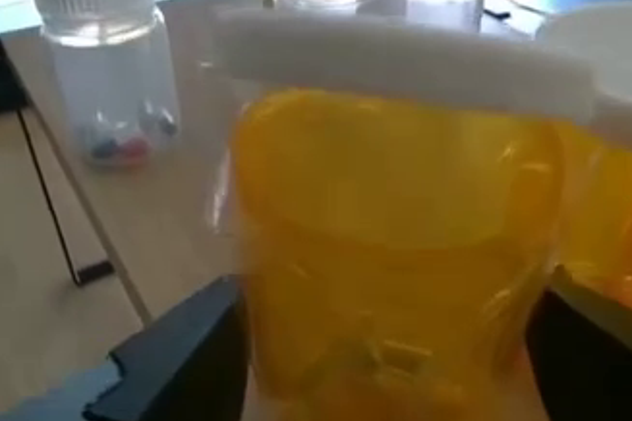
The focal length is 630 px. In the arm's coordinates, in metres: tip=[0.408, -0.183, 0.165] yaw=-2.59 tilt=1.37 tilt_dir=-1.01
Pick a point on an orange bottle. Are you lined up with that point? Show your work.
Orange bottle: at (381, 244)
Where the gripper would land if lowered straight down: below the image
Error right in the image ~ -0.004 m
Error up in the image ~ -0.013 m, ignoring height (the point only appears above the landing spot because of the viewpoint)
Image right, in the arm's axes = (cos(yaw), sin(yaw)) = (cos(-2.59), sin(-2.59)) = (-0.852, -0.524)
Image up, in the arm's axes = (-sin(yaw), cos(yaw)) = (0.524, -0.852)
Move = error right * image right + error up * image up = -0.004 * (-0.852, -0.524) + (-0.013) * (0.524, -0.852) = (-0.003, 0.013) m
Target = tip + move = (0.408, -0.183) + (-0.003, 0.013) = (0.405, -0.170) m
Distance to move = sqrt((-0.003)**2 + 0.013**2) = 0.013 m
Lined up (within 0.02 m)? 0.013 < 0.02, so yes
